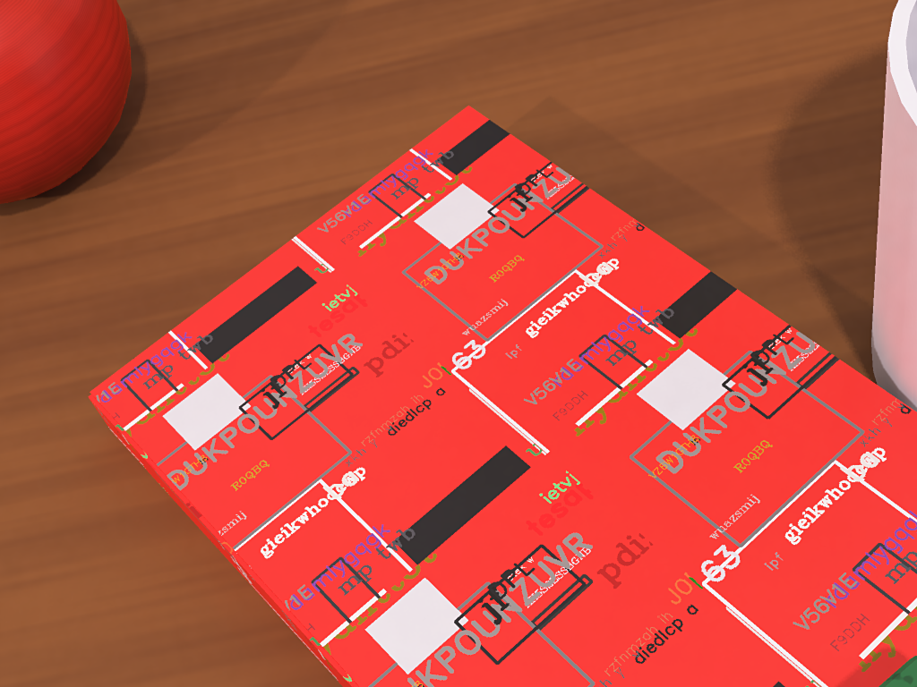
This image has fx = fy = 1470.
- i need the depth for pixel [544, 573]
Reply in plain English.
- The range from the camera to pixel [544, 573] is 0.298 m.
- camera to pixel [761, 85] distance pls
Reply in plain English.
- Pixel [761, 85] has a depth from the camera of 0.390 m.
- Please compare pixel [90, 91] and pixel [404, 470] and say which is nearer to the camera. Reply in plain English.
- Of pixel [404, 470] and pixel [90, 91], the one nearer the lens is pixel [404, 470].
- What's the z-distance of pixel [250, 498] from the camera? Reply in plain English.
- Pixel [250, 498] sits 0.322 m from the camera.
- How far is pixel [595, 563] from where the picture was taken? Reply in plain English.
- In camera coordinates, pixel [595, 563] has a depth of 0.297 m.
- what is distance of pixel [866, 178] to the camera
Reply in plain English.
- The distance between the lens and pixel [866, 178] is 0.365 m.
